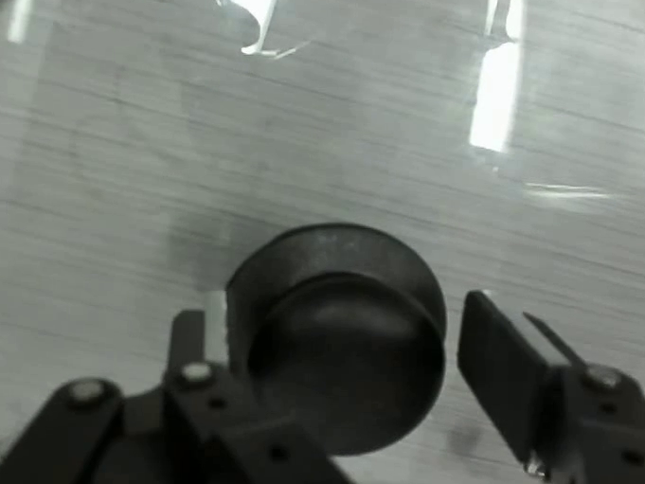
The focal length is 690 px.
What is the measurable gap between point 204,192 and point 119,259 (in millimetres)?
34

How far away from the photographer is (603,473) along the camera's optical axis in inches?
3.88

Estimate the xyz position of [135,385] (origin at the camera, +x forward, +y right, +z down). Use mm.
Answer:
(221, -61, 47)

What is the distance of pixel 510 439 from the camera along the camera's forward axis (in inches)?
6.00

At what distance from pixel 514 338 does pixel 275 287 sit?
54 mm

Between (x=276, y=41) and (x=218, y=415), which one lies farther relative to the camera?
(x=276, y=41)

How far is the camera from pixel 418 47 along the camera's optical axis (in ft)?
0.661

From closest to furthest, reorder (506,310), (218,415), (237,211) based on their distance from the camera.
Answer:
(218,415)
(506,310)
(237,211)

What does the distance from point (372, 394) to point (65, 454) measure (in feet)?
0.278

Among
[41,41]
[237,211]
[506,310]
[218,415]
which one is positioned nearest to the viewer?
[218,415]

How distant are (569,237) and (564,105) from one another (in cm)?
4.1

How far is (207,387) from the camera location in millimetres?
118

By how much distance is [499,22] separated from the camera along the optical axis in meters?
0.203

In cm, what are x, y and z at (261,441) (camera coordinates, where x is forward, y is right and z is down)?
(9.7, -0.9, 2.8)

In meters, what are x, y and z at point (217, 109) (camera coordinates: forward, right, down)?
(0.197, -0.030, -0.038)

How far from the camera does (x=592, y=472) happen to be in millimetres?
99

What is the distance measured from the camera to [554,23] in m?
0.205

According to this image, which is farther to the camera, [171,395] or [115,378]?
[115,378]

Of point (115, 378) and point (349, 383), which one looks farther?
point (115, 378)

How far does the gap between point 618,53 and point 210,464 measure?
0.171 meters

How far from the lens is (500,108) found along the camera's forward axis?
21.1 centimetres

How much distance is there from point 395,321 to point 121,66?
4.03 inches

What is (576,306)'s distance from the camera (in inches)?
9.28
